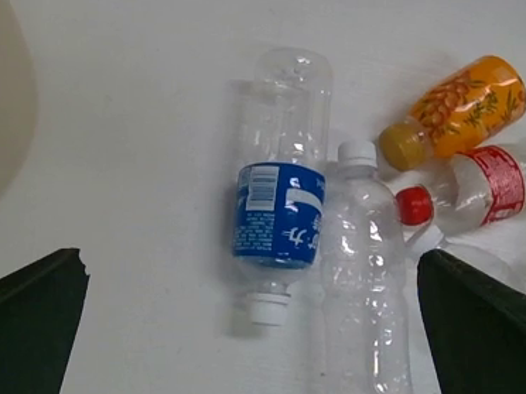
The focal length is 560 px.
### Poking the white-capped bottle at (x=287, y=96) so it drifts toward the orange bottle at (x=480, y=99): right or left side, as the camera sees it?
Left

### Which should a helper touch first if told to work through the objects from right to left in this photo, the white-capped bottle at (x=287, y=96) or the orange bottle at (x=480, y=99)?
The orange bottle

